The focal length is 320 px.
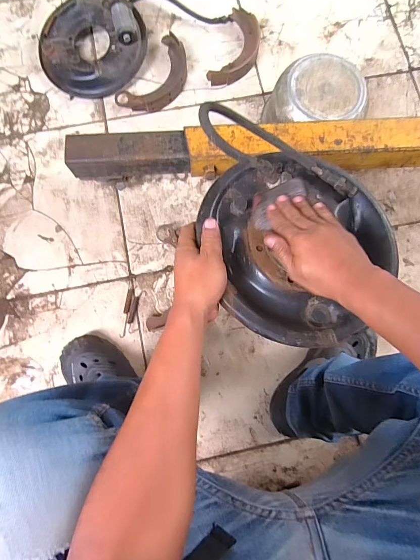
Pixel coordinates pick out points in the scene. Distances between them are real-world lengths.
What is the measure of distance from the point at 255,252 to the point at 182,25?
75.7 centimetres

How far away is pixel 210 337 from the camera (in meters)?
0.70

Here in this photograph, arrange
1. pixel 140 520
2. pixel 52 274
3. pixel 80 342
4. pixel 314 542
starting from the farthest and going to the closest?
1. pixel 52 274
2. pixel 80 342
3. pixel 314 542
4. pixel 140 520

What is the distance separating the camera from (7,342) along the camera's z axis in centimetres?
69.5

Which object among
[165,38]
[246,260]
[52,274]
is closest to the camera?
[246,260]

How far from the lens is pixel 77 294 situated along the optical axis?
0.72 m

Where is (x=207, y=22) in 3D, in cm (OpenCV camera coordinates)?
(-0.7, -67.6, 83.2)

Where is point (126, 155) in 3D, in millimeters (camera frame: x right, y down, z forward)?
(-156, -234, 598)

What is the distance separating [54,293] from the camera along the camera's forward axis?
28.15 inches

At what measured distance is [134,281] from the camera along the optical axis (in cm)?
72.2

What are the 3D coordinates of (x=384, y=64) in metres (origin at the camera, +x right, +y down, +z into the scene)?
(0.451, -0.560, 0.829)

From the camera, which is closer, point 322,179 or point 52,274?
point 322,179

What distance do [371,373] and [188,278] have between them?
0.33 meters

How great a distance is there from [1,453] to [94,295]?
50.2 centimetres

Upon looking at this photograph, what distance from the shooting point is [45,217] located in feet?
2.42

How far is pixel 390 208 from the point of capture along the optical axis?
776 mm

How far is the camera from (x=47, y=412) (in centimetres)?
29.7

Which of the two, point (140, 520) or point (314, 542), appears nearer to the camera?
point (140, 520)

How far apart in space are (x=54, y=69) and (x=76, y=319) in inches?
24.44

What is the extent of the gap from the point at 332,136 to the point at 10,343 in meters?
0.79

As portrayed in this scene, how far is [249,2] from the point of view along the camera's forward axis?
2.773 ft

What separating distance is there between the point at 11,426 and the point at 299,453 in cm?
58.4

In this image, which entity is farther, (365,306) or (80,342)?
(80,342)
